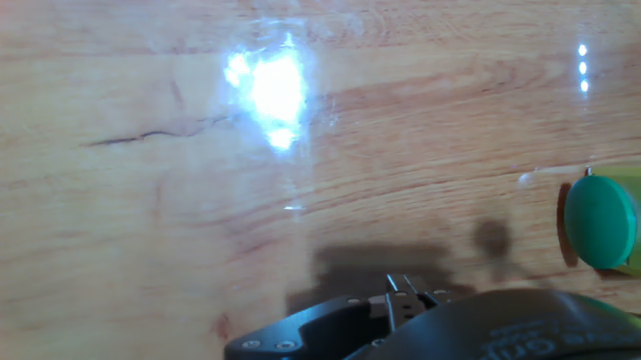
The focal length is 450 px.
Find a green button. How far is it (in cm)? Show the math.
Position in the image: (599, 215)
Opposite edges: (600, 176), (600, 268)
Apparent span = 268 - 176 = 92 px
Actual span: about 6.0 cm
Distance from the camera = focal length * actual span / apparent span = 450 * 6.0 / 92 = 29.3 cm
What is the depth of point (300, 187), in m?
0.321
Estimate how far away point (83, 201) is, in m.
0.310
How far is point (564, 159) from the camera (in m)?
0.335
